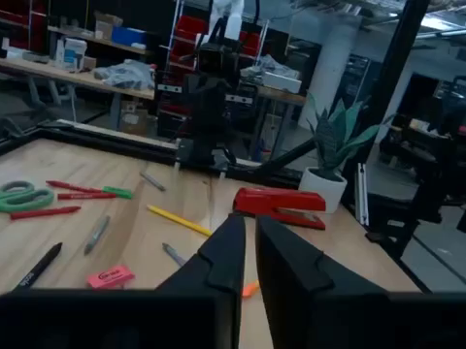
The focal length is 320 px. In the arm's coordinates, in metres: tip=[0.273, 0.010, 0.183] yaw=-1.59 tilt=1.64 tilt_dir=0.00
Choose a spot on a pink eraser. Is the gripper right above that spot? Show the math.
Pink eraser: at (115, 276)
Where the gripper would land: below the picture
Error right in the picture ~ -0.094 m
Error up in the picture ~ 0.199 m
Picture right, in the arm's axes = (cos(yaw), sin(yaw)) = (cos(-1.59), sin(-1.59)) = (-0.019, -1.000)
Picture up, in the arm's axes = (-sin(yaw), cos(yaw)) = (1.000, -0.019)
Move = error right * picture right + error up * picture up = -0.094 * (-0.019, -1.000) + 0.199 * (1.000, -0.019) = (0.201, 0.090) m
Goal = tip + move = (0.273, 0.010) + (0.201, 0.090) = (0.474, 0.100) m
Distance to move = sqrt(0.201**2 + 0.090**2) = 0.220 m
Lined up (within 0.02 m)? 0.220 >= 0.02, so no
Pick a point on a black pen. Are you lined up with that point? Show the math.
Black pen: at (44, 263)
Where the gripper would land: below the picture
Error right in the picture ~ -0.170 m
Error up in the picture ~ 0.196 m
Picture right, in the arm's axes = (cos(yaw), sin(yaw)) = (cos(-1.59), sin(-1.59)) = (-0.019, -1.000)
Picture up, in the arm's axes = (-sin(yaw), cos(yaw)) = (1.000, -0.019)
Move = error right * picture right + error up * picture up = -0.170 * (-0.019, -1.000) + 0.196 * (1.000, -0.019) = (0.199, 0.166) m
Goal = tip + move = (0.273, 0.010) + (0.199, 0.166) = (0.472, 0.176) m
Distance to move = sqrt(0.199**2 + 0.166**2) = 0.259 m
Lined up (within 0.02 m)? 0.259 >= 0.02, so no
